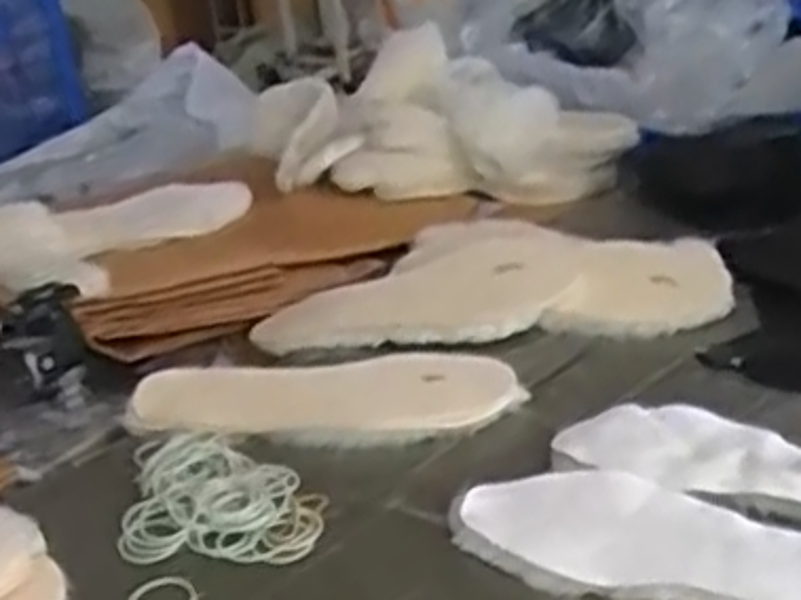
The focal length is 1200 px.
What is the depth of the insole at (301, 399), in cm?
87.8
